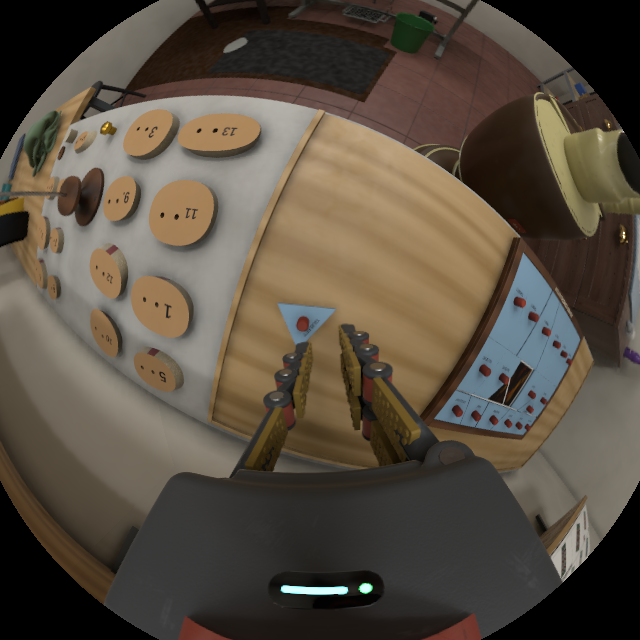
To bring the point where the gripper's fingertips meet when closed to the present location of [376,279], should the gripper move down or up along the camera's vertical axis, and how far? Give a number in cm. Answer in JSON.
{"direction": "up", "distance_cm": 7.5}

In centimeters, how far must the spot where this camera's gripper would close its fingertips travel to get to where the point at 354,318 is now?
8.4

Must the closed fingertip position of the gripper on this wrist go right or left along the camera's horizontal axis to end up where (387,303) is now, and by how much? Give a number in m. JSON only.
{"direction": "right", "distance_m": 0.070}

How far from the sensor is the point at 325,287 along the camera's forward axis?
8.90 inches

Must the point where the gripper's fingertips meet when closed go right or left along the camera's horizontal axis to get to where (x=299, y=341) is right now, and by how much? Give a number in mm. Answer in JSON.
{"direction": "left", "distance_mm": 28}

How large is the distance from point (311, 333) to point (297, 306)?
1.34 inches

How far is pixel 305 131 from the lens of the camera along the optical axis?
16.8 cm

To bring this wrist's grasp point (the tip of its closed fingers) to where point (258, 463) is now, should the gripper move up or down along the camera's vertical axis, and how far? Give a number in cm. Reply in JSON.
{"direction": "down", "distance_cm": 2.1}

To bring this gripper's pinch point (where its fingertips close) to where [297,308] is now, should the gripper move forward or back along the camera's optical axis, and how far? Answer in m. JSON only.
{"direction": "forward", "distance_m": 0.063}

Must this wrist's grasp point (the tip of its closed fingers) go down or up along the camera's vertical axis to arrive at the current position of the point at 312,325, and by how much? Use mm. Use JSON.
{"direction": "up", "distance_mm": 25}

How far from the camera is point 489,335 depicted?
225 mm

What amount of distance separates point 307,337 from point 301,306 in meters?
0.04

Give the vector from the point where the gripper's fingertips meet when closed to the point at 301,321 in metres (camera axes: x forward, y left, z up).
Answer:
(0.051, 0.024, 0.030)

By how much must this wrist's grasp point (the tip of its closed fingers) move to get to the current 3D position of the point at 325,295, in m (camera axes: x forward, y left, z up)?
(0.063, -0.001, 0.057)

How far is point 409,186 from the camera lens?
0.19 metres

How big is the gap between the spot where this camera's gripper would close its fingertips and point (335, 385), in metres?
0.11

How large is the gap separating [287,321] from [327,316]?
4.4cm

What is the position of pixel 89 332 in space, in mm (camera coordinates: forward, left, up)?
(259, 472, -26)

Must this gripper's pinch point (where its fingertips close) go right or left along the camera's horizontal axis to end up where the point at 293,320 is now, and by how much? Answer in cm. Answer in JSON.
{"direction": "left", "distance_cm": 3.4}

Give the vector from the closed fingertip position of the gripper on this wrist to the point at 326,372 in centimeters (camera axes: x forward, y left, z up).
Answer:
(9.1, -0.3, -3.3)
